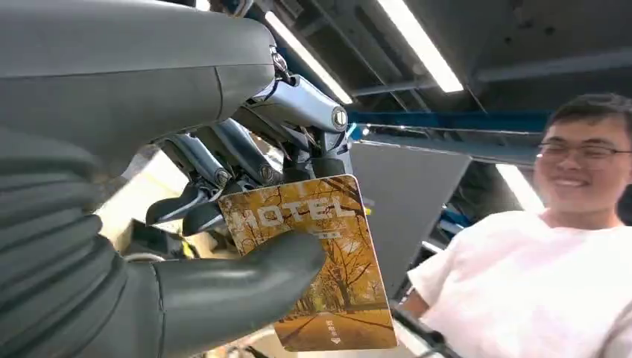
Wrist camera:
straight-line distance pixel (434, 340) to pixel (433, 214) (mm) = 171
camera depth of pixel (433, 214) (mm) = 473
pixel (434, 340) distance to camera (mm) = 434
